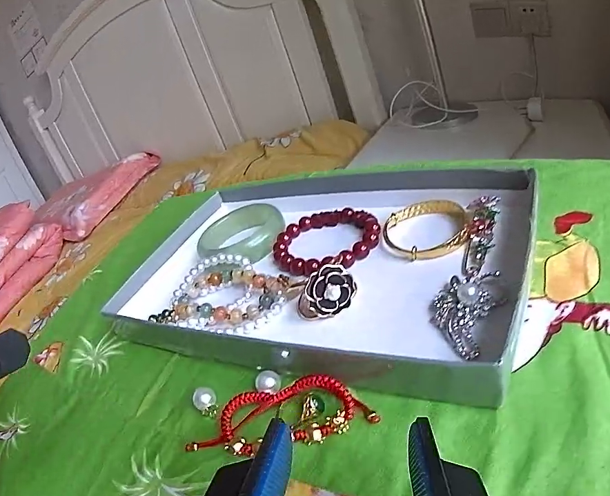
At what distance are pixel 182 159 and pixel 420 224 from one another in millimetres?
1283

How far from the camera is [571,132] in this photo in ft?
2.197

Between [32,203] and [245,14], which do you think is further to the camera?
[32,203]

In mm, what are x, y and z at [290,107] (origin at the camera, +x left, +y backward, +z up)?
(47, -1149, 393)

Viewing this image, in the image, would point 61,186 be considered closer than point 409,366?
No

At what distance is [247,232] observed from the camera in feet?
1.268

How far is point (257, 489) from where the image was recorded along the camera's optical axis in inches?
3.08

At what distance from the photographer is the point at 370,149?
2.842 ft

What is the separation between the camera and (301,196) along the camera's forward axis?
14.67 inches

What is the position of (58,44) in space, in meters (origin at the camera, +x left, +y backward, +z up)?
(0.958, -1.307, 0.822)

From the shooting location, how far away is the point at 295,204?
37.3 centimetres

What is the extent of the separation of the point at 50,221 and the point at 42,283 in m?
0.290

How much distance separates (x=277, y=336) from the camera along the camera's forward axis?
254 mm

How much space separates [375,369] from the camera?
179 millimetres

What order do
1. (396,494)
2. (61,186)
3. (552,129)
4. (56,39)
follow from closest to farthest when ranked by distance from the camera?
(396,494) → (552,129) → (56,39) → (61,186)

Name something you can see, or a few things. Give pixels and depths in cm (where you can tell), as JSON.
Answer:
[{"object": "flower ring", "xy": [331, 287]}, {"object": "silver pearl brooch", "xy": [466, 302], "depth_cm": 21.2}, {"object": "red cord bracelet", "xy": [292, 410]}, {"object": "grey tray", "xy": [361, 369], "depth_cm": 18.4}]

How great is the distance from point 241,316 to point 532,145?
0.630m

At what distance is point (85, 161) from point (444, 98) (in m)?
1.507
